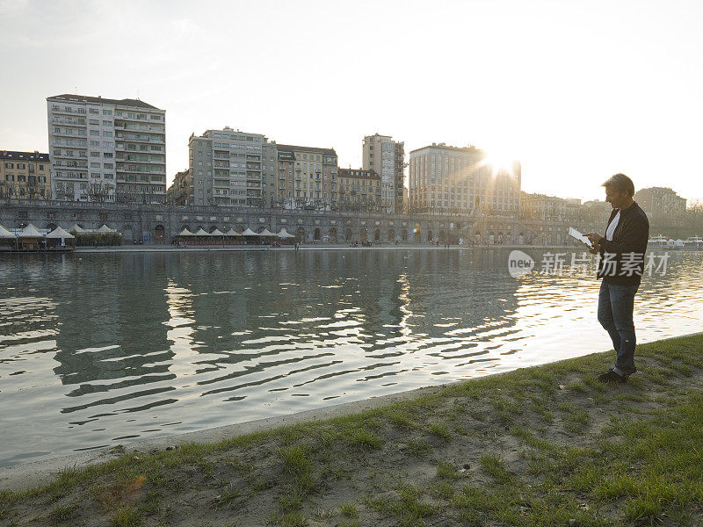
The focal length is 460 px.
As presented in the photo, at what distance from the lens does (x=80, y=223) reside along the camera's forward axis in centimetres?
7681

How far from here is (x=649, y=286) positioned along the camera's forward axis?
26.1m

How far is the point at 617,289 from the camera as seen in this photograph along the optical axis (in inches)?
273

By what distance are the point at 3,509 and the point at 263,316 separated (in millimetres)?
11960

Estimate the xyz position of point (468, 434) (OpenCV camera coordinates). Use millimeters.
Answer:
(1307, 1904, 5172)

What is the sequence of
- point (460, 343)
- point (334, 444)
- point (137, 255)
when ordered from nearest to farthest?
point (334, 444) < point (460, 343) < point (137, 255)

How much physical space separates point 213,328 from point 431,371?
713cm

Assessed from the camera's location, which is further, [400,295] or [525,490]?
[400,295]

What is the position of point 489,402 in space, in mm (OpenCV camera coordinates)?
(1808, 1820, 6066)

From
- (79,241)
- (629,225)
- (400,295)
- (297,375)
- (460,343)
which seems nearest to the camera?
(629,225)

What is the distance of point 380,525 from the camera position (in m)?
3.56

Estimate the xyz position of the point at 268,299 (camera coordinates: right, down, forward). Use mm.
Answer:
(-3490, 1533, 19516)

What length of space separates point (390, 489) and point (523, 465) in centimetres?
137

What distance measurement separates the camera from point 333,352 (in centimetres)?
1113

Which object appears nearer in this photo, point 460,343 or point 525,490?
point 525,490

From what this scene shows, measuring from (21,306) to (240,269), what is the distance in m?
18.3

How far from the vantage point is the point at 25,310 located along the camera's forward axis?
16422 millimetres

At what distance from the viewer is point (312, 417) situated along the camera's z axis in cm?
601

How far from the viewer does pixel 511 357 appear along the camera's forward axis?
10781 millimetres

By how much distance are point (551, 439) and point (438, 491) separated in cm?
179

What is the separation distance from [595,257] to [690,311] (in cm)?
4498

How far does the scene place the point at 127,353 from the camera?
1098 centimetres

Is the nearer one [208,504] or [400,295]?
[208,504]
